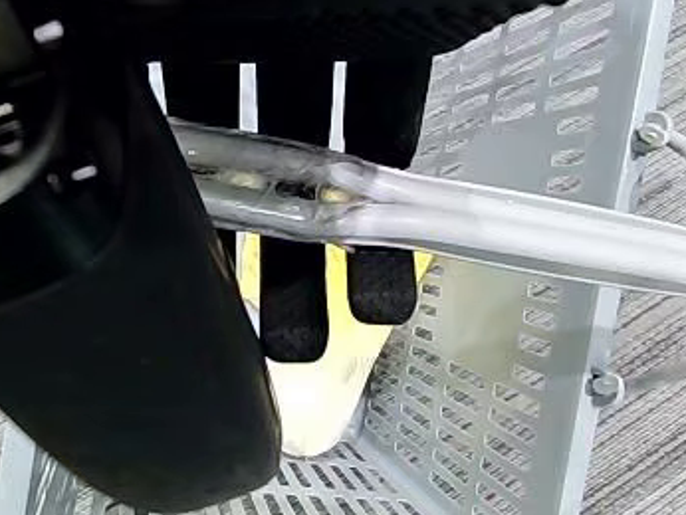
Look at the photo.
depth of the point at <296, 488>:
14 inches.
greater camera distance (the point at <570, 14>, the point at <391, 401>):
The point at <391, 401>.
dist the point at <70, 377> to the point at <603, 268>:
4 inches.
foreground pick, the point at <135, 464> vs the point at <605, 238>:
The point at <135, 464>.
